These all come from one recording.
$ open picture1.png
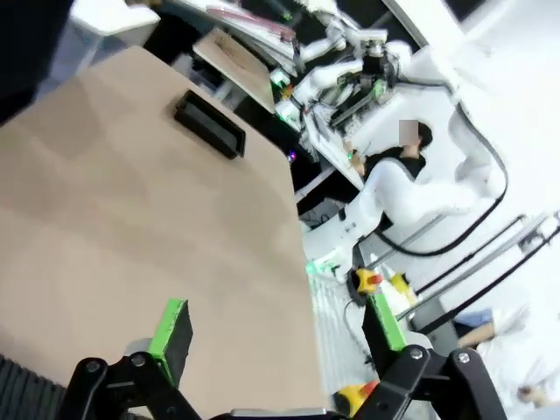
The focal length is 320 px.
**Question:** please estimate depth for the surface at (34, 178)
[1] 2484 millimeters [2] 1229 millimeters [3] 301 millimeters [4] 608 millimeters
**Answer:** 3

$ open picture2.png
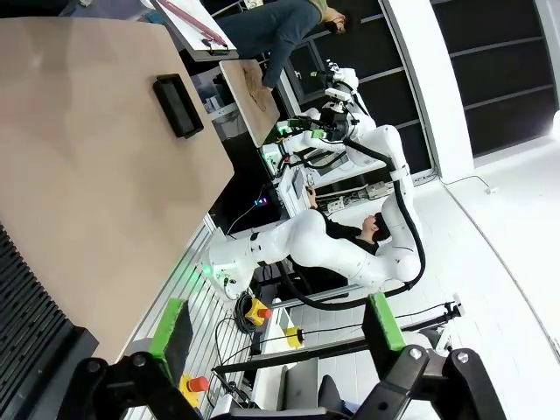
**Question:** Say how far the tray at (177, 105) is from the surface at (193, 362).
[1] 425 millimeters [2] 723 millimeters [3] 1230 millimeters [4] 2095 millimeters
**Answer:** 2

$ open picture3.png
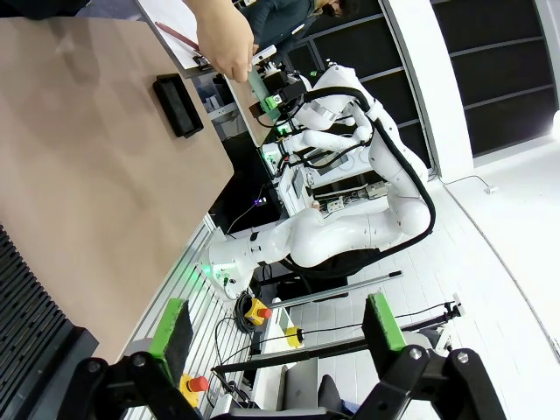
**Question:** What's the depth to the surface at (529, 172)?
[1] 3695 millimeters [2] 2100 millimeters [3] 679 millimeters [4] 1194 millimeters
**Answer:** 1

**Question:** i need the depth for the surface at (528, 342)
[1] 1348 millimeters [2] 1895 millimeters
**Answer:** 2

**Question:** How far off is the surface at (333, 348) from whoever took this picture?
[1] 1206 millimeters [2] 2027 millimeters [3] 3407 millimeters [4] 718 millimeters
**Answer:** 4

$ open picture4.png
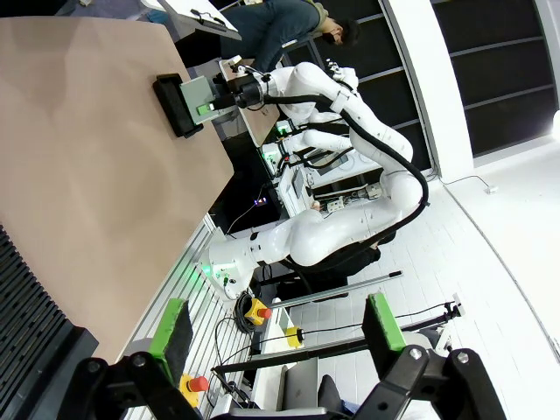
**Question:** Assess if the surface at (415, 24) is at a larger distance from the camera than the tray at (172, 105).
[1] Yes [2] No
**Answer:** 1

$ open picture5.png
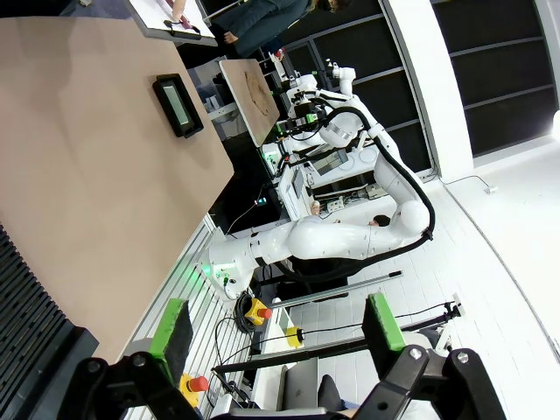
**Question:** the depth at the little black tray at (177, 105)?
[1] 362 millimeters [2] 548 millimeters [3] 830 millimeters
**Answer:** 3

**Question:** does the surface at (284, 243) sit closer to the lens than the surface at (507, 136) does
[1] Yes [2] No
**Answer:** 1

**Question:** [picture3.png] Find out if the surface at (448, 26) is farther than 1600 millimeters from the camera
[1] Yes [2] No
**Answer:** 1

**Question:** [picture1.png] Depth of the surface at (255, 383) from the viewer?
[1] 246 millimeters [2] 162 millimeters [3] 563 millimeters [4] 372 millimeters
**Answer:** 4

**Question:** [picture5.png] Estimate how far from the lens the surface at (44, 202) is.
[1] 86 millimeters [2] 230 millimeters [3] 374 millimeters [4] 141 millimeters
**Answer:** 3

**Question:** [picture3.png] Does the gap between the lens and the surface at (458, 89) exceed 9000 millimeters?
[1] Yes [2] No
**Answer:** 2

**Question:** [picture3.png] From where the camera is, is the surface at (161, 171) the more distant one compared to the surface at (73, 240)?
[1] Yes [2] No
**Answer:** 1

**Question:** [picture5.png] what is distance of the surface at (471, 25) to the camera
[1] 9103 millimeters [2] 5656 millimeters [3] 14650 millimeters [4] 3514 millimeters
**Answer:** 4

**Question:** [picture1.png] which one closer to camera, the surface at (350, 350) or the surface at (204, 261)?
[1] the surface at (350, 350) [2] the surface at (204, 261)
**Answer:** 2

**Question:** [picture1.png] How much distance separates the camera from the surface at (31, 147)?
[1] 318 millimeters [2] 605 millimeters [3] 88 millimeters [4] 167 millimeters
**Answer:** 1

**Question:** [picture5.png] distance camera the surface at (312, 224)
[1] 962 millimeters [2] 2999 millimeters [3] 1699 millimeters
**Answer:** 1

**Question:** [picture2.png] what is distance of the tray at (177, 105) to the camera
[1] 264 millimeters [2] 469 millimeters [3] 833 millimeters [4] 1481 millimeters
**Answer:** 3

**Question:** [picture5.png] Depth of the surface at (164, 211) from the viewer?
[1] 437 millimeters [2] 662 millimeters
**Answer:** 2

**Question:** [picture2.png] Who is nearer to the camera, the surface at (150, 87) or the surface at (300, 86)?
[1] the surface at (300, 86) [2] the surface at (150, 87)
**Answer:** 2

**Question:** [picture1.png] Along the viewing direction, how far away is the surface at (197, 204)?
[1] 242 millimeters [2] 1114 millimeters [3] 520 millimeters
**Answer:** 3

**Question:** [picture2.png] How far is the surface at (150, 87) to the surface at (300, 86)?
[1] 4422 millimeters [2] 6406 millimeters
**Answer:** 1

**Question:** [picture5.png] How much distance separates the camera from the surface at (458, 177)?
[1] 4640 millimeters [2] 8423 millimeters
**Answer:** 1

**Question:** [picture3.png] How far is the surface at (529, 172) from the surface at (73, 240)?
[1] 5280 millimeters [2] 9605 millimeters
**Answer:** 1

